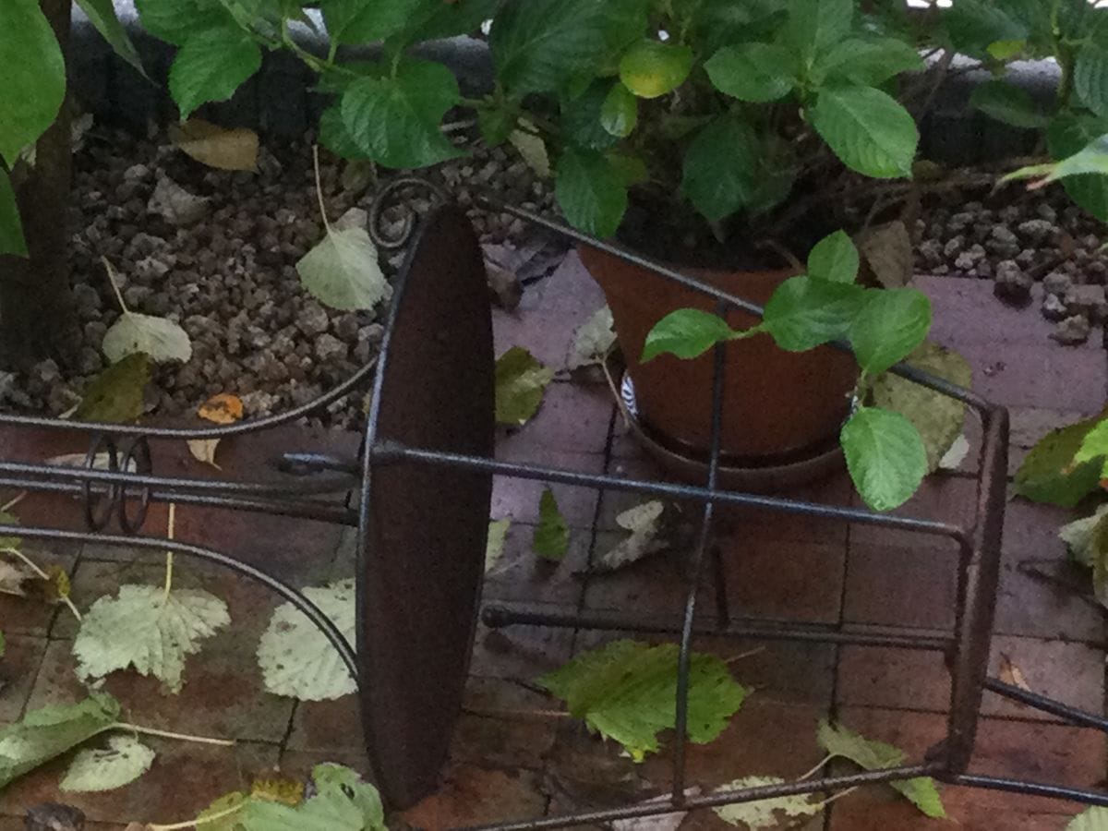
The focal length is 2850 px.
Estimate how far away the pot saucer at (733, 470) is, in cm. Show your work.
Opposite edges: (619, 390), (844, 465)
Physical size ≈ 13.4 cm
Size in pixels = sqrt((844 - 619)^2 + (465 - 390)^2) = 237 px
Distance from the camera = focal length * physical size / size in pixels = 2850 * 13.4 / 237 = 161.1 cm
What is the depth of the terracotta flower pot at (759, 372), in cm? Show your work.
Opposite edges: (577, 248), (835, 440)
Physical size ≈ 17.7 cm
Size in pixels = sqrt((835 - 577)^2 + (440 - 248)^2) = 322 px
Distance from the camera = focal length * physical size / size in pixels = 2850 * 17.7 / 322 = 156.7 cm
